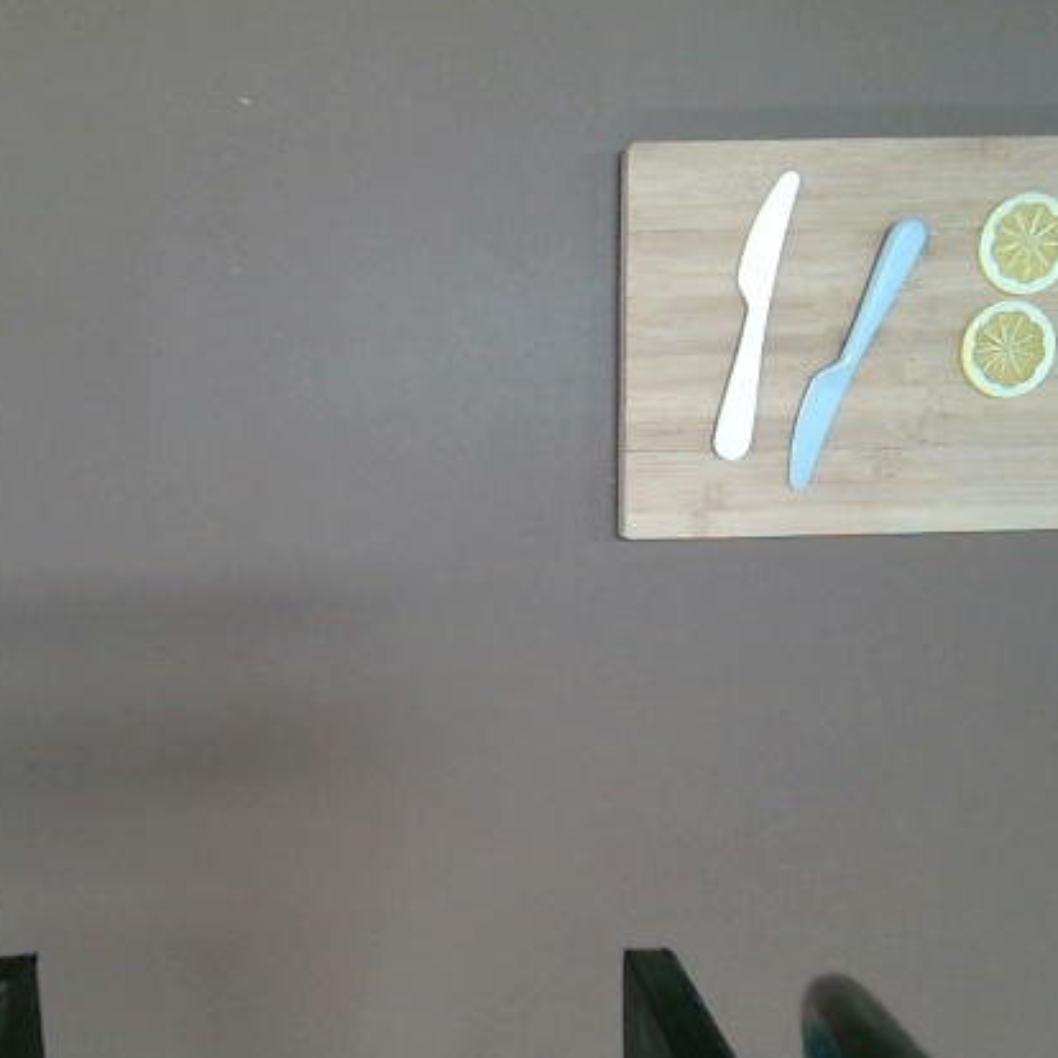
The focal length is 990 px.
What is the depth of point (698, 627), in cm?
65.0
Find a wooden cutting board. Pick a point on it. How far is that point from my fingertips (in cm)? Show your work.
Where the fingertips would meet: at (331, 967), depth ≈ 16.4 cm
Wooden cutting board: at (921, 456), depth ≈ 62.6 cm
Ahead = object depth − fingertip depth = 62.6 − 16.4 = 46.2 cm
Right of the fingertips ≈ 34.5 cm
Down from the fingertips ≈ -15.6 cm
Total distance = √(ahead² + right² + down²) = √(46.2² + 34.5² + (-15.6)²) = 59.7 cm
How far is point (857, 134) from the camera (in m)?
0.606
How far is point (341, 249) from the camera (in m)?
0.607
